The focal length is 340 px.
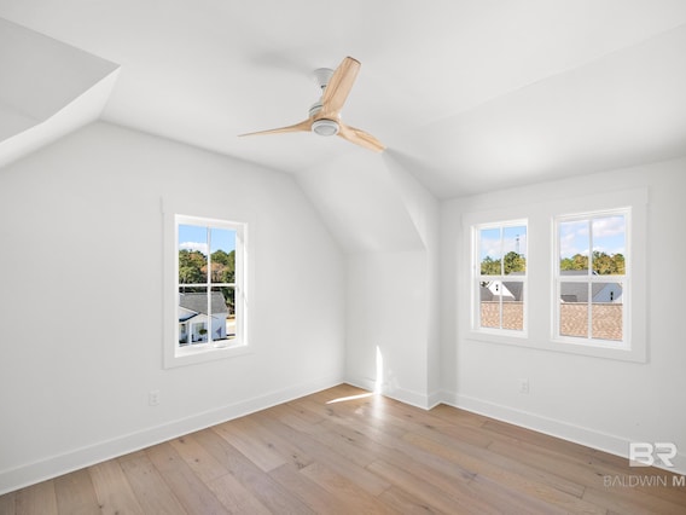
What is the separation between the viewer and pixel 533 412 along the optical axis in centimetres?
309

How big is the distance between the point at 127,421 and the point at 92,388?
1.28ft

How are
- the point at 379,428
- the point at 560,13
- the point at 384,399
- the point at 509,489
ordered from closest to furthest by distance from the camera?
the point at 560,13, the point at 509,489, the point at 379,428, the point at 384,399

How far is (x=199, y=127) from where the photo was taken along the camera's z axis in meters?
2.81

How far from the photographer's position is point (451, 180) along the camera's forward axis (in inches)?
135

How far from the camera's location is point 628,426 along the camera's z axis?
102 inches

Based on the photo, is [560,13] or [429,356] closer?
[560,13]

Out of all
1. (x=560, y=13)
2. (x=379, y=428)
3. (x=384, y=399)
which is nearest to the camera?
(x=560, y=13)

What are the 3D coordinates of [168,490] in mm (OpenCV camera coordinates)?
(-1159, 1549, 2292)

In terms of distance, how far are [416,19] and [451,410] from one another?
11.3 ft

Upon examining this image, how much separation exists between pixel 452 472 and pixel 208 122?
3235 mm

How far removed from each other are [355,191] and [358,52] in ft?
5.93

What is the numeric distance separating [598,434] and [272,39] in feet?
12.1

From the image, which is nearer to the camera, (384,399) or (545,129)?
(545,129)

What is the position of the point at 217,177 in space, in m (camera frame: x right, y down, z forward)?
(-1.22, -0.79, 3.37)

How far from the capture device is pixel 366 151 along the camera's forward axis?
3.19 m

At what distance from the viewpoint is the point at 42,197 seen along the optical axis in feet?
8.13

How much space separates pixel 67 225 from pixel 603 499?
162 inches

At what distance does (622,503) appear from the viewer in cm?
207

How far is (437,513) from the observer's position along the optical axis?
6.69 feet

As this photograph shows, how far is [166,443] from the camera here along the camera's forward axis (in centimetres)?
291

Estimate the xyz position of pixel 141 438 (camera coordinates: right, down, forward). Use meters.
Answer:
(-1.64, 1.48, 2.82)

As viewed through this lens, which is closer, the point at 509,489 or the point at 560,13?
the point at 560,13
